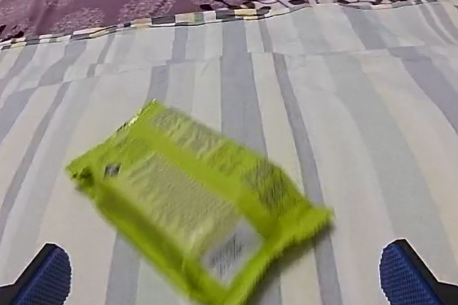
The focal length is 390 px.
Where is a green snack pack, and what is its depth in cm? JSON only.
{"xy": [191, 207], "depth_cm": 18.4}
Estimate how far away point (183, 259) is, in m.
0.17
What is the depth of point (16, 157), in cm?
28.9
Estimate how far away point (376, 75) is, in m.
0.31
